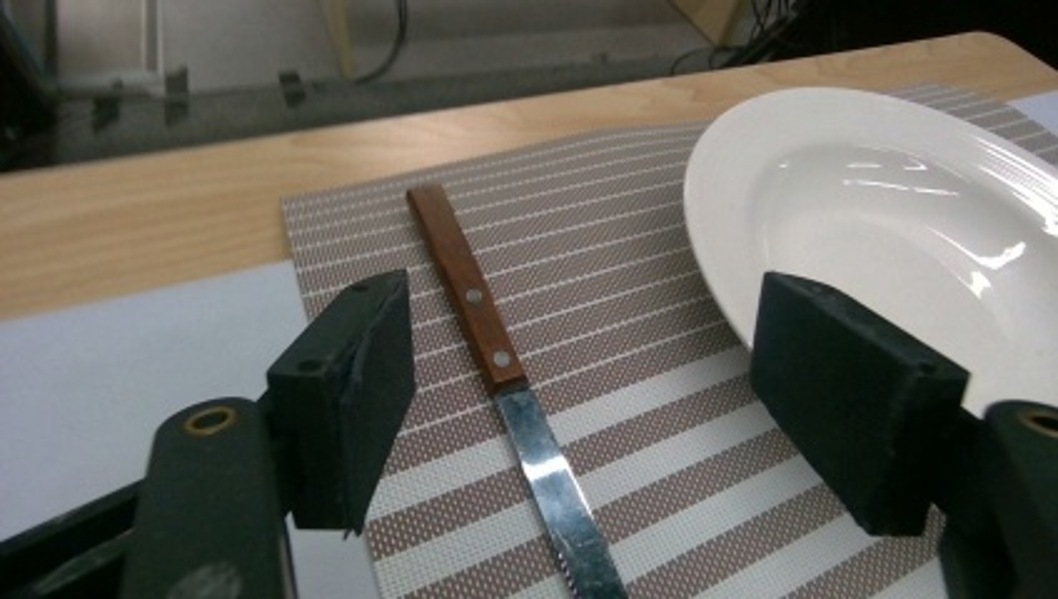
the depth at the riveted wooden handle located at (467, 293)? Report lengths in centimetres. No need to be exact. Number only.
20

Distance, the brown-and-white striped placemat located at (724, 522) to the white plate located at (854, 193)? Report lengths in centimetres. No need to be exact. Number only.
18

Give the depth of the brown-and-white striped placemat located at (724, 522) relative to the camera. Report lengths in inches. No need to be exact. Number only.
7

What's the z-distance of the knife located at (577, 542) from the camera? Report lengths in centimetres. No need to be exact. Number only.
16

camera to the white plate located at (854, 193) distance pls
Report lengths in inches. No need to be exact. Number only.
10

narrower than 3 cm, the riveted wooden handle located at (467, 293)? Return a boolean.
true

